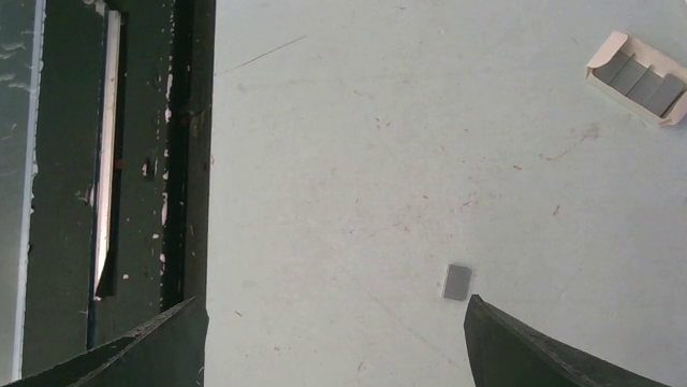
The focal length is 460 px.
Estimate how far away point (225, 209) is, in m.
0.34
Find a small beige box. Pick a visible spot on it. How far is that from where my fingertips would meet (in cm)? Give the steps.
Where the fingertips would meet: pixel (333, 311), depth ≈ 14.9 cm
Small beige box: pixel (646, 54), depth ≈ 29.0 cm
Forward = object depth − fingertip depth = 29.0 − 14.9 = 14.1 cm
Right of the fingertips ≈ 19.6 cm
Down from the fingertips ≈ -14.6 cm
Straight-line distance = √(forward² + right² + down²) = √(14.1² + 19.6² + (-14.6)²) = 28.2 cm
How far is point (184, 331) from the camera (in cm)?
12.8
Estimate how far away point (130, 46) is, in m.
0.37
